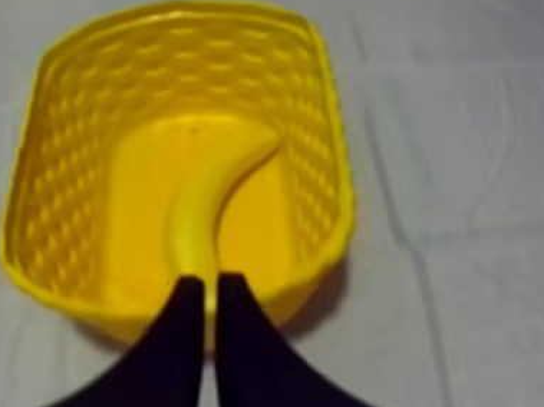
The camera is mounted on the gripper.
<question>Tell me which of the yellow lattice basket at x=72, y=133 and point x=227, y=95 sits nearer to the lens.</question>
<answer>yellow lattice basket at x=72, y=133</answer>
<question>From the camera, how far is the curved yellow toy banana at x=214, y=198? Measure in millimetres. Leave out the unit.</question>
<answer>382</answer>
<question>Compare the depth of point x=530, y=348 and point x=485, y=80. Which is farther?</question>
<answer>point x=485, y=80</answer>
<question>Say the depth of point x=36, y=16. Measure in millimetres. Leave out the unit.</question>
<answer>521</answer>
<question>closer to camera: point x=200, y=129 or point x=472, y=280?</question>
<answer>point x=472, y=280</answer>
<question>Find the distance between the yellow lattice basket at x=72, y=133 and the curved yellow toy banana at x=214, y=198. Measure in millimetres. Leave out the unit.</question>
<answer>107</answer>
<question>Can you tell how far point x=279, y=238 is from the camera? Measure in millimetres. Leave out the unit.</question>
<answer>372</answer>
